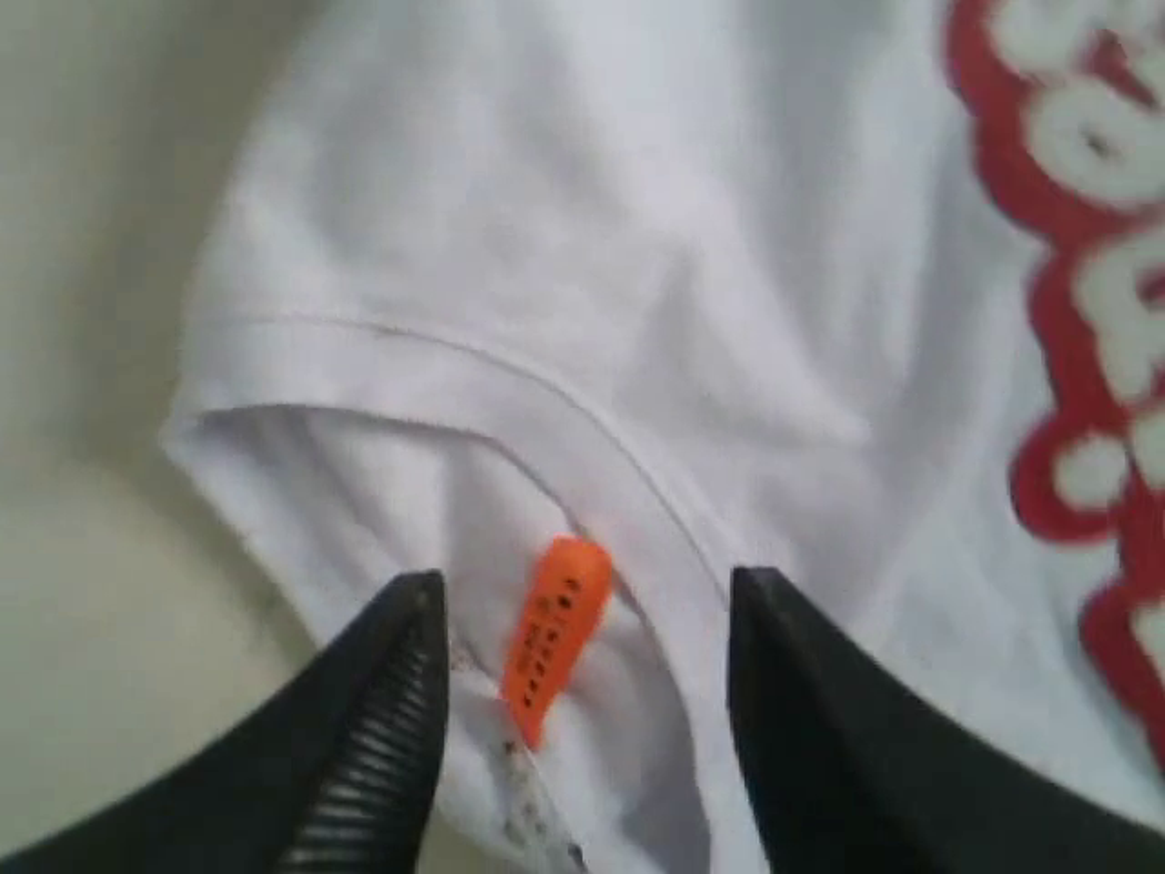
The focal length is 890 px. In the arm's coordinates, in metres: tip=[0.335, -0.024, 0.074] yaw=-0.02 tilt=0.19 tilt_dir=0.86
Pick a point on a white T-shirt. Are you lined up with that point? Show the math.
White T-shirt: pixel (705, 286)
Where the gripper would land: (543, 471)
Offset right in the image ≈ 0.036 m
Offset up in the image ≈ 0.039 m
Image right, in the arm's axes = (cos(yaw), sin(yaw)) = (cos(-0.02), sin(-0.02)) = (1.000, -0.020)
Image up, in the arm's axes = (-sin(yaw), cos(yaw)) = (0.020, 1.000)
Move = offset right × image right + offset up × image up = 0.036 × (1.000, -0.020) + 0.039 × (0.020, 1.000) = (0.037, 0.038) m
New position = tip + move = (0.335, -0.024) + (0.037, 0.038) = (0.372, 0.014) m
Distance to move = √(0.037² + 0.038²) = 0.053 m
Lined up (within 0.02 m)? 0.053 ≥ 0.02, so no
